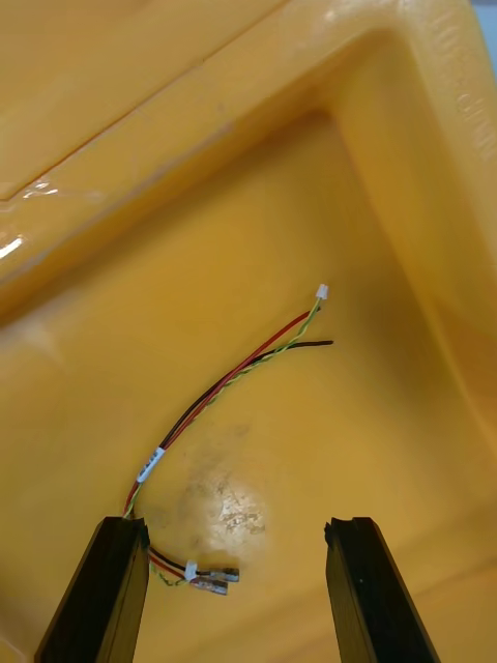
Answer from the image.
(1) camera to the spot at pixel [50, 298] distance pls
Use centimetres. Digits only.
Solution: 17.8
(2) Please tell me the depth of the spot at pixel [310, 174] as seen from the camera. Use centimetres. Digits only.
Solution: 16.7
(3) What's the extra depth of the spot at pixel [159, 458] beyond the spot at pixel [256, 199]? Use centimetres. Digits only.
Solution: 3.7
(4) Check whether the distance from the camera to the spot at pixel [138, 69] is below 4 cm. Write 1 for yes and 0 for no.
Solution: 0
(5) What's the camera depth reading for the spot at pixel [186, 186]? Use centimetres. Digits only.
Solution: 16.4
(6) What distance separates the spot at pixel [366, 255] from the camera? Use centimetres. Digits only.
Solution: 17.9
